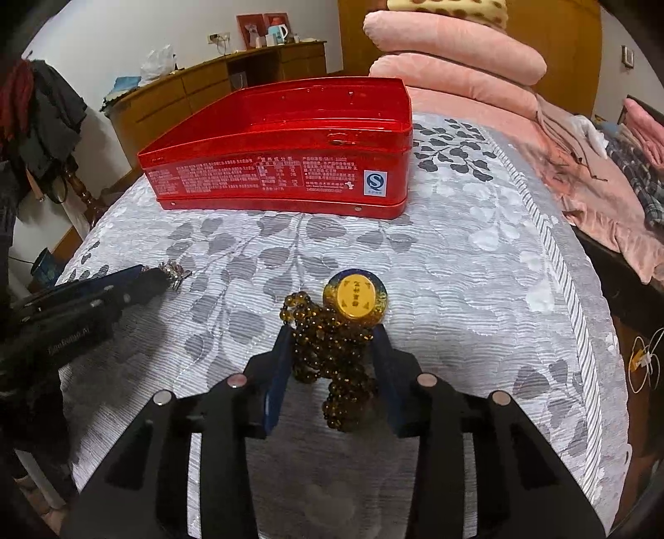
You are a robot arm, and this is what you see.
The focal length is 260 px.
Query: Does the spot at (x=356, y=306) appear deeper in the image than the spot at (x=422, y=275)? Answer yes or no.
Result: no
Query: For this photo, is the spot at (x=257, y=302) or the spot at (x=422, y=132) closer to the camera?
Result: the spot at (x=257, y=302)
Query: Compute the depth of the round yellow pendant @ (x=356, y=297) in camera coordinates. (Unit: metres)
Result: about 0.128 m
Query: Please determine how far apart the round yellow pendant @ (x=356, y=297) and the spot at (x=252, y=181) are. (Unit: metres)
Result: about 0.118 m
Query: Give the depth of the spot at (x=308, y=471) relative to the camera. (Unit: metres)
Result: about 0.085 m
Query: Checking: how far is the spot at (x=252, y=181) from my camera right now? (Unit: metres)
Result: about 0.175 m
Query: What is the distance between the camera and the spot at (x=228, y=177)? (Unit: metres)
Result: about 0.176 m
